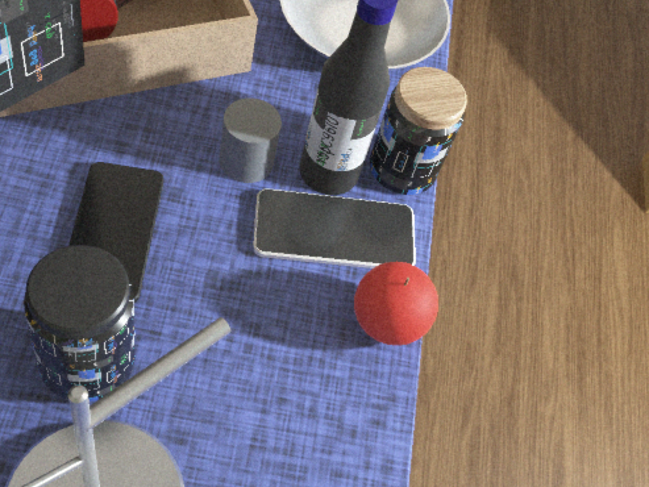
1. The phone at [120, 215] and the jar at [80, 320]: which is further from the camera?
The phone
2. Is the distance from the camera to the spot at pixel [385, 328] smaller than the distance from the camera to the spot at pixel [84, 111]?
Yes
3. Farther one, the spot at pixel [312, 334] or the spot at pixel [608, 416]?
The spot at pixel [608, 416]
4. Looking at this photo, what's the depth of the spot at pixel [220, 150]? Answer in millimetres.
870 mm
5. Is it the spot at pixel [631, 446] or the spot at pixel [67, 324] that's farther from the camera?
The spot at pixel [631, 446]
